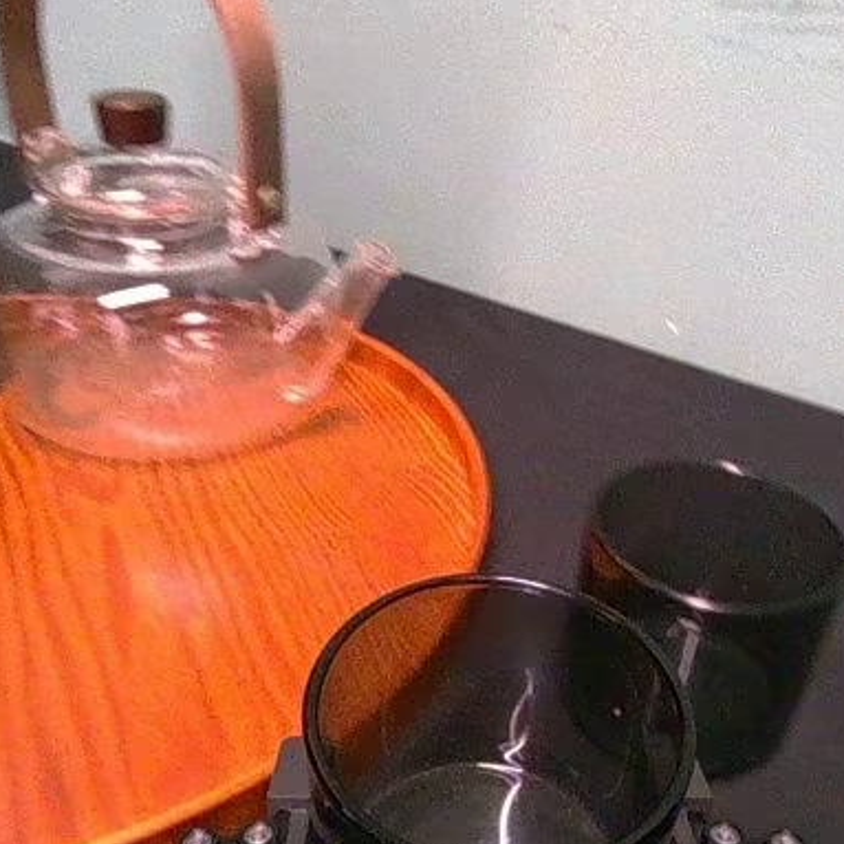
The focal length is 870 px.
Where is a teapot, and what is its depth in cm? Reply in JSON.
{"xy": [172, 316], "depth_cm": 30.1}
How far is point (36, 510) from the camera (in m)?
0.301
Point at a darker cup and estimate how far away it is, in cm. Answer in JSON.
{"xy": [726, 567], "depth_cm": 25.5}
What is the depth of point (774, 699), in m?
0.212
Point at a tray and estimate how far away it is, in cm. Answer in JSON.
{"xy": [40, 655], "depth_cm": 24.3}
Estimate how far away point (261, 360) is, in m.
0.312
